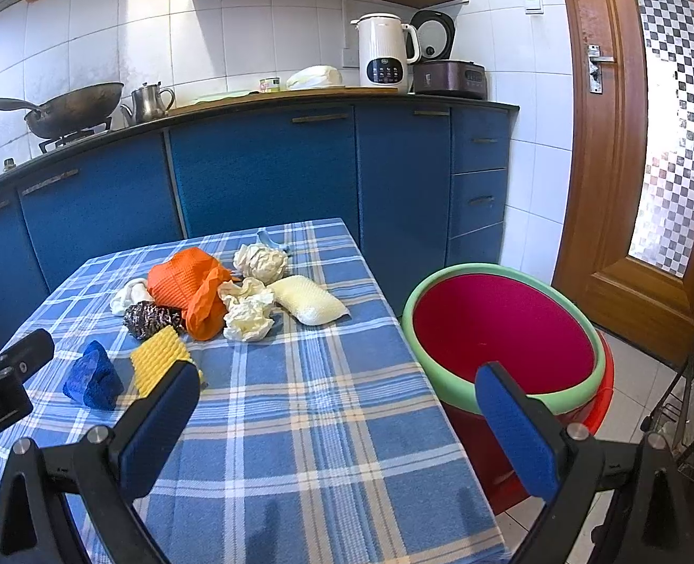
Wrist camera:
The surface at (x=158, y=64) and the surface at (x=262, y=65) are 403 millimetres apart.
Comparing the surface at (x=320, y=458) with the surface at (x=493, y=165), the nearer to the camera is the surface at (x=320, y=458).
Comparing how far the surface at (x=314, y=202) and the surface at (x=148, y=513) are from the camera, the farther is the surface at (x=314, y=202).
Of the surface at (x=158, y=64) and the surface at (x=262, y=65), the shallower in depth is the surface at (x=158, y=64).
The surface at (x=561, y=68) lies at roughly 814 millimetres from the camera.
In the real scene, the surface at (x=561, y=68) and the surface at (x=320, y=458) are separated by 1366 millimetres, point to point.
